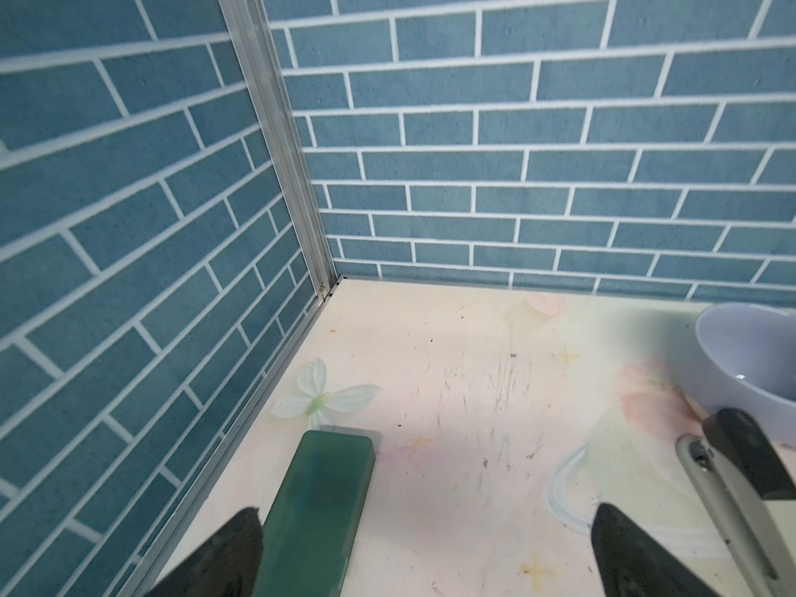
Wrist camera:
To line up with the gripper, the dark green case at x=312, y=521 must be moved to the right in this image.
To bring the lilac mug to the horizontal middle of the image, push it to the left.
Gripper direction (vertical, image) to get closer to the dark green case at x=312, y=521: down.
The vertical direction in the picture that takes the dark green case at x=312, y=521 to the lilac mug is up.
